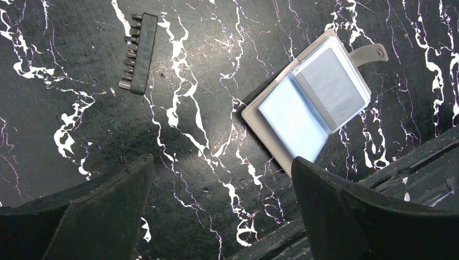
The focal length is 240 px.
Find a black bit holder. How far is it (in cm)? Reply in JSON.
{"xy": [138, 54], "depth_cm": 22.6}
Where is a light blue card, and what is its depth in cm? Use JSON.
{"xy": [292, 123], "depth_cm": 26.1}
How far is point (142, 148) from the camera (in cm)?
24.5
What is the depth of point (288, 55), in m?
0.276
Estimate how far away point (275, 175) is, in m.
0.290
